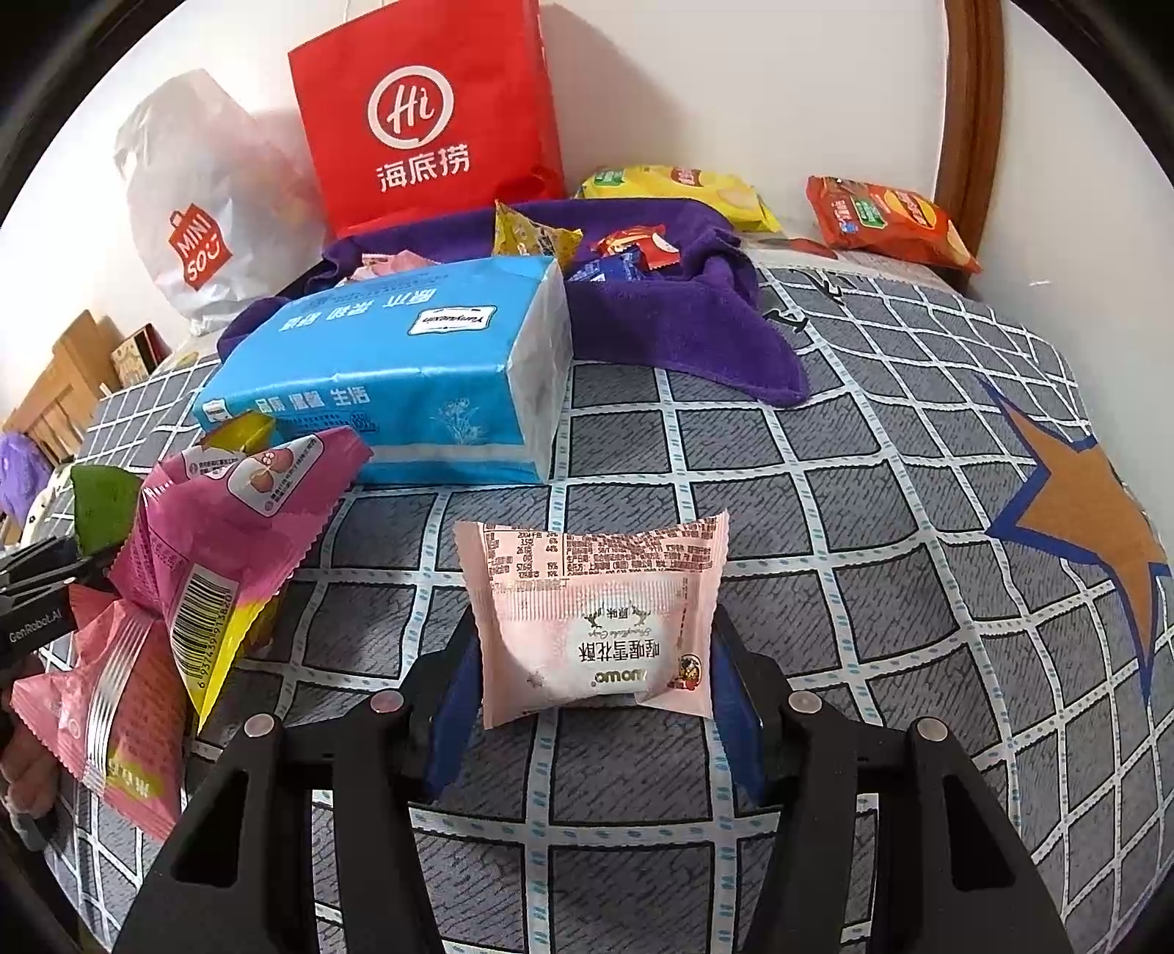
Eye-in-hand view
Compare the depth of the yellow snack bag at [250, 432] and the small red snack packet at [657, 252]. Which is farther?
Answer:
the small red snack packet
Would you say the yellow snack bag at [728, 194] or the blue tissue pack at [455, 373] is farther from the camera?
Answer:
the yellow snack bag
